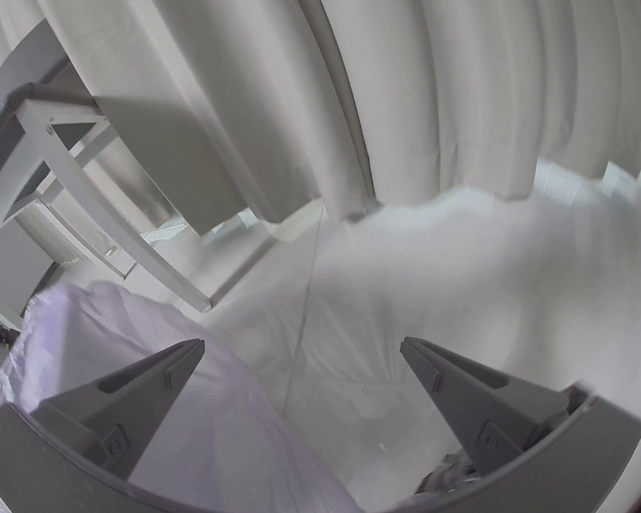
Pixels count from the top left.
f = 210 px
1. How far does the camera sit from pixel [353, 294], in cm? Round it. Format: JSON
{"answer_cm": 30}
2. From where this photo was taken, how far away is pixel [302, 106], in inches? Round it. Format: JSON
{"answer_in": 8}
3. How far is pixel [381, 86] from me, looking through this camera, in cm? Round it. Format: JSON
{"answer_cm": 20}
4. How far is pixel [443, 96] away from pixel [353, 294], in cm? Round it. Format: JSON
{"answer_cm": 29}
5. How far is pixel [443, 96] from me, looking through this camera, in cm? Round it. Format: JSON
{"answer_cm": 21}
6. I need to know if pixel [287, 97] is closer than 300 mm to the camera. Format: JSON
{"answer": true}
